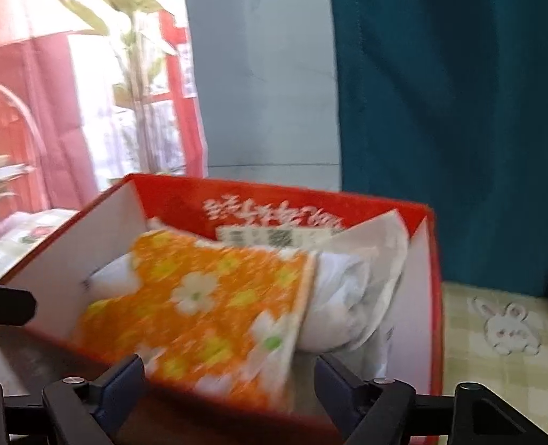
the surface at [139, 76] depth (m) ... 0.81
the red box seen at [429, 322] depth estimate (m) ... 0.22
the orange floral cloth seen at [206, 311] distance from lens (m) ... 0.27
more remote of the surface at [63, 398] and the surface at [542, 89] ... surface at [542, 89]
